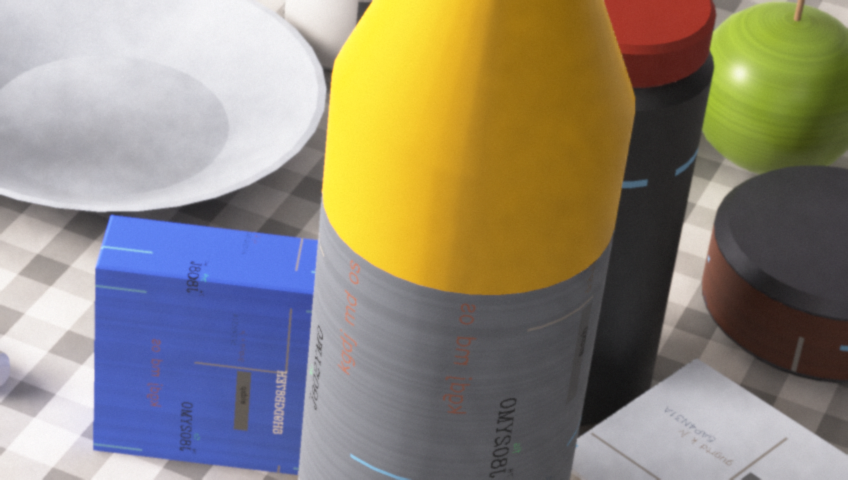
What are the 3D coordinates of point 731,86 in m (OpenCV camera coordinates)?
(0.111, -0.056, 0.872)

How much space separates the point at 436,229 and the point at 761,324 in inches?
9.87

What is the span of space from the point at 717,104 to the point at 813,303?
0.368 feet

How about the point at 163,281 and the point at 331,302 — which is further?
the point at 163,281

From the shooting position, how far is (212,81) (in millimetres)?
911

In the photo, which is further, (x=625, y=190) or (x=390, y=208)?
(x=625, y=190)

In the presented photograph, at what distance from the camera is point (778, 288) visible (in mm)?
797

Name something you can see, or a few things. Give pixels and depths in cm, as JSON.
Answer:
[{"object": "box", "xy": [202, 344], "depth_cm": 72.3}]

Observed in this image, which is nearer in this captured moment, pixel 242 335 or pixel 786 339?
pixel 242 335

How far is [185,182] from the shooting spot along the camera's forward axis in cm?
86.0

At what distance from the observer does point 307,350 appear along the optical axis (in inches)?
28.40

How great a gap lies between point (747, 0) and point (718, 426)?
0.305 metres

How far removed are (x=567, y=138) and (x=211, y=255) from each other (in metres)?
0.175

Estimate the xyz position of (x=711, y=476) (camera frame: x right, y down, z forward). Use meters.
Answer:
(0.087, 0.072, 0.729)

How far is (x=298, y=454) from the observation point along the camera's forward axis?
2.451 feet

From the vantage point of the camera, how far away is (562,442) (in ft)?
2.116

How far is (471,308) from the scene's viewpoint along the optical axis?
1.954 ft

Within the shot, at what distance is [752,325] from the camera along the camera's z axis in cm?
80.9
